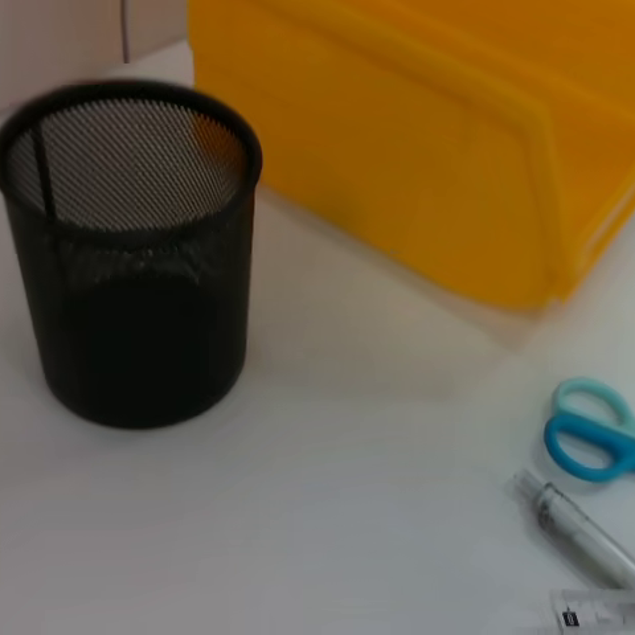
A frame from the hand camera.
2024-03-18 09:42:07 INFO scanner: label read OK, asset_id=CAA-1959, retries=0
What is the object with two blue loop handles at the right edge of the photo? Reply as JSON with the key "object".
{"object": "scissors"}
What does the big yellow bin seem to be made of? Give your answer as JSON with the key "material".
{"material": "plastic"}
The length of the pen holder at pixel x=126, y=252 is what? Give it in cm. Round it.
13cm
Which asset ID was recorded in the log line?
CAA-1959
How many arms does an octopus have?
Eight arms
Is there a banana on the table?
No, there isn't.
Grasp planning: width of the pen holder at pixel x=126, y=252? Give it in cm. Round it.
8cm
